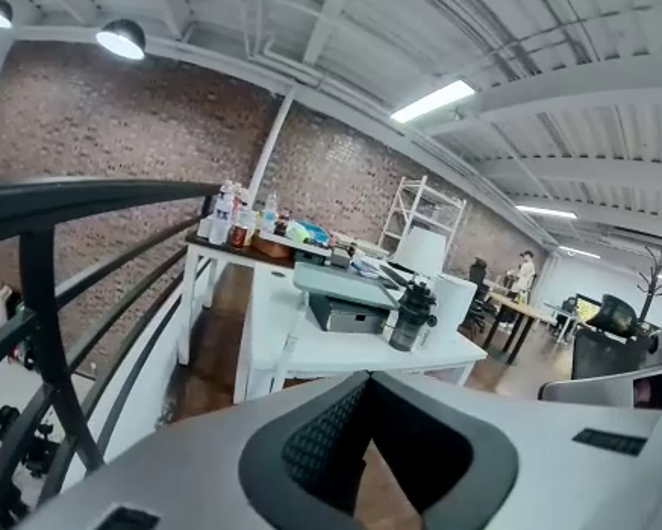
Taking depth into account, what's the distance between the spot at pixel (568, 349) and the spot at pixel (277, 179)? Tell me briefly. roughly 22.5ft
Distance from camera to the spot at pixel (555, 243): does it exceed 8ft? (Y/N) Y
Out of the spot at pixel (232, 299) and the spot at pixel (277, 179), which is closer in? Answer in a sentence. Pretty sure it's the spot at pixel (232, 299).
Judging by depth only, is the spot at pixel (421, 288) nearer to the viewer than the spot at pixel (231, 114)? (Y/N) Y
